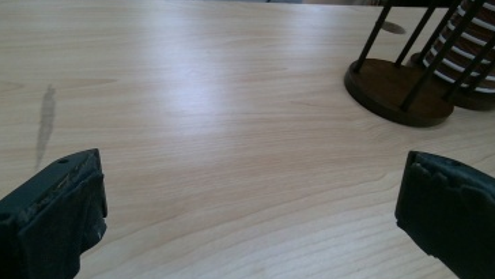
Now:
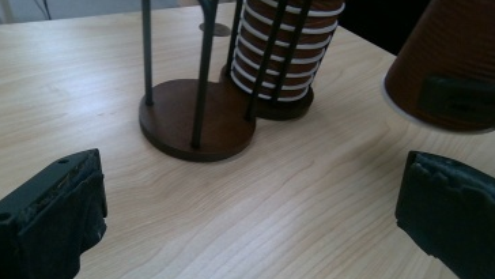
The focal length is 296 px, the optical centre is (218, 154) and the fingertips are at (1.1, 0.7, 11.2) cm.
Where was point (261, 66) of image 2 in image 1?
[477, 55]
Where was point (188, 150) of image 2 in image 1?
[397, 110]
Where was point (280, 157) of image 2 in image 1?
[477, 137]
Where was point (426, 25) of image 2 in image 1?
out of view
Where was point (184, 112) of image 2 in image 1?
[386, 82]
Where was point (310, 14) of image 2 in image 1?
out of view
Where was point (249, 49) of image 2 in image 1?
[464, 38]
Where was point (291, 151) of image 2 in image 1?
[488, 135]
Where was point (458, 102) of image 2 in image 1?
out of view
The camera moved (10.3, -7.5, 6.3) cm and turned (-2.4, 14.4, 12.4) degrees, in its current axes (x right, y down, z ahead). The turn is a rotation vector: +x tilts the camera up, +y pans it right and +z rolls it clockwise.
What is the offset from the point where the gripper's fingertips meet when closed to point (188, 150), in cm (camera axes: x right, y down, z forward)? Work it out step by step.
Match in image 1: (397, 110)
Lens distortion: small
Without the rotation = (397, 110) rotated by (2.4, -14.4, -12.4) degrees = (296, 76)
Parallax in x = 296 - 188 = 108 px
Pixels from centre = 296 - 218 = 78 px
Depth = (focal length * move right - pixels from centre * move ahead) / parallax = (296 * 10.3 - 78 * 6.3) / 108 = (3048.8 - 491.4) / 108 = 2557.4 / 108 = 23.7 cm
Right of the camera = (x - centre x) * depth / focal length = (188 - 218) * 23.7 / 296 = -2.4 cm
Down from the camera = (y - centre y) * depth / focal length = (150 - 154) * 23.7 / 296 = -0.3 cm
Offset = (right, down, depth) - fingertips = (-2.4, -0.3, 23.7) - (1.1, 0.7, 11.2) = (-3.5, -1.0, 12.5) cm
Between the fingers? no
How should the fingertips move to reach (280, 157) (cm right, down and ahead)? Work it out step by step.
Match in image 1: (477, 137)
Lens distortion: small
Without the rotation = (477, 137) rotated by (2.4, -14.4, -12.4) degrees = (360, 88)
Parallax in x = 360 - 280 = 80 px
Pixels from centre = 360 - 218 = 142 px
Depth = (focal length * move right - pixels from centre * move ahead) / parallax = (296 * 10.3 - 142 * 6.3) / 80 = (3048.8 - 894.6) / 80 = 2154.2 / 80 = 26.9 cm
Right of the camera = (x - centre x) * depth / focal length = (280 - 218) * 26.9 / 296 = 5.6 cm
Down from the camera = (y - centre y) * depth / focal length = (157 - 154) * 26.9 / 296 = 0.3 cm
Offset = (right, down, depth) - fingertips = (5.6, 0.3, 26.9) - (1.1, 0.7, 11.2) = (4.5, -0.4, 15.7) cm
Between the fingers? no
